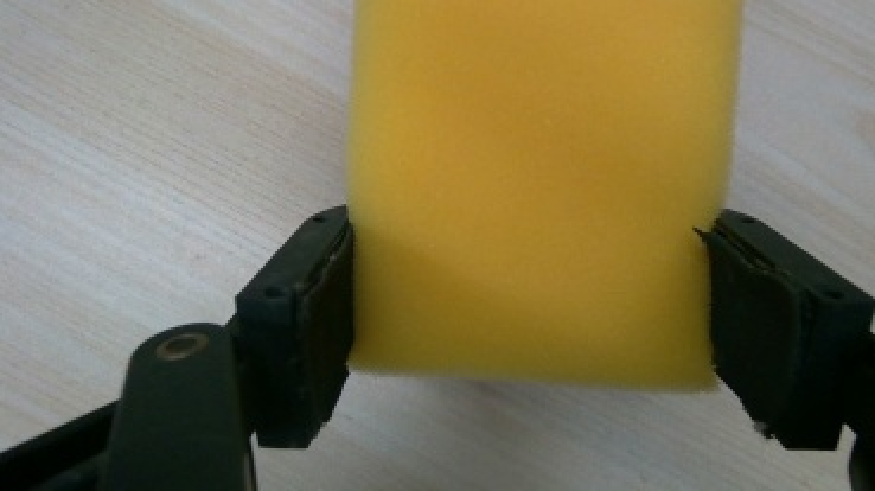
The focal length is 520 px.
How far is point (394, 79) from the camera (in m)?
0.092
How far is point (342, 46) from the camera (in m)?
0.144
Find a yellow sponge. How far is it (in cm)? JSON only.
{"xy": [548, 29], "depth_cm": 9.0}
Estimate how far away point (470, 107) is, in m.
0.091
